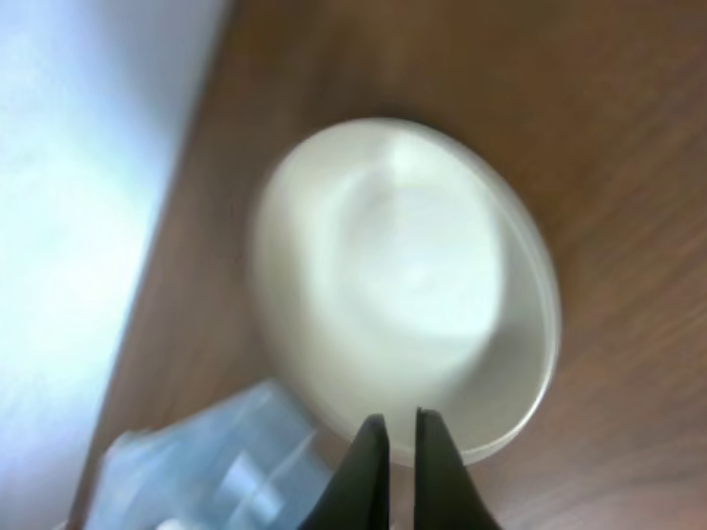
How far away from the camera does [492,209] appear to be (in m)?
0.263

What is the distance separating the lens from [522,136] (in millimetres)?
241

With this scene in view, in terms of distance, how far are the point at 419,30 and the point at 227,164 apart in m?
0.199

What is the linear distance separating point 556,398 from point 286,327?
214mm

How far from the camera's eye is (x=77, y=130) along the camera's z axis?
14.02 inches

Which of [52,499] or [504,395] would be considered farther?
[52,499]

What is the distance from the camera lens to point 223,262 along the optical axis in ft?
1.446

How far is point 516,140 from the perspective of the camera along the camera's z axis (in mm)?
244

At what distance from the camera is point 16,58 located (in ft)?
0.959

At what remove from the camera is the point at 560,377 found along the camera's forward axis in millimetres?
266

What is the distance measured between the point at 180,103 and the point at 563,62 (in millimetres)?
300

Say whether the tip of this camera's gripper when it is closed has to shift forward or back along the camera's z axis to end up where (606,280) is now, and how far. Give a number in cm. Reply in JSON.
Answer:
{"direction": "forward", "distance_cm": 14.0}

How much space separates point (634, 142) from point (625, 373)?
120 millimetres

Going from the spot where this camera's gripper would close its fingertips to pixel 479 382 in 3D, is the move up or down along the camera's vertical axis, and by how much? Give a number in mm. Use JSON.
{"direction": "down", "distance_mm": 40}

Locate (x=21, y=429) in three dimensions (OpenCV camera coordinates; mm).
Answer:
(-428, 213, 649)

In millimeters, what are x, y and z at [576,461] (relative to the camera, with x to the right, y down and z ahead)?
(134, 118, 275)

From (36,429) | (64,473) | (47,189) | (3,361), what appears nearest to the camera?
(47,189)

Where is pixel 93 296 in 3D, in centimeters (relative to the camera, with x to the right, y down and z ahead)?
(-27.3, 3.4, 52.6)

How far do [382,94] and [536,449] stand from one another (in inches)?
9.41

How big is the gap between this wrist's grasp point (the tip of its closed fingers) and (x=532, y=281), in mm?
191

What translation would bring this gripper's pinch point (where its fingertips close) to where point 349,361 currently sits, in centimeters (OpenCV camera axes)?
(-0.9, 3.9, 27.2)

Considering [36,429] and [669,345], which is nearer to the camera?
[669,345]

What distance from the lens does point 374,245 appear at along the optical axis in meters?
0.324

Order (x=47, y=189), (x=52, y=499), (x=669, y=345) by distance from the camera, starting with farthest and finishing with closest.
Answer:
(x=52, y=499), (x=47, y=189), (x=669, y=345)

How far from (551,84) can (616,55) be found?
3.1 cm

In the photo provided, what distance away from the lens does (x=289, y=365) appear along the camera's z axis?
425 millimetres

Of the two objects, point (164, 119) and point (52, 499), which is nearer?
point (164, 119)
